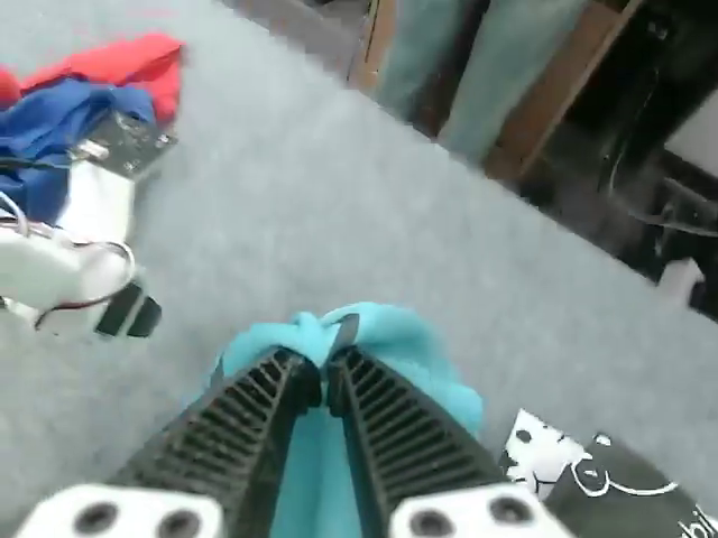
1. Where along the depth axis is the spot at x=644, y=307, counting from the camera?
It's about 46.1 centimetres away.
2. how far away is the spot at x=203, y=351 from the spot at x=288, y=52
The distance is about 34.4 centimetres.
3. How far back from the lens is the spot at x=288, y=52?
Close to 55.6 centimetres.
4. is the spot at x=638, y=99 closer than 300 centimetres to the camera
Yes.
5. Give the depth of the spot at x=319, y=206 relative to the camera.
Maybe 46.6 centimetres.
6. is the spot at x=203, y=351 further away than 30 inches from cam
No.
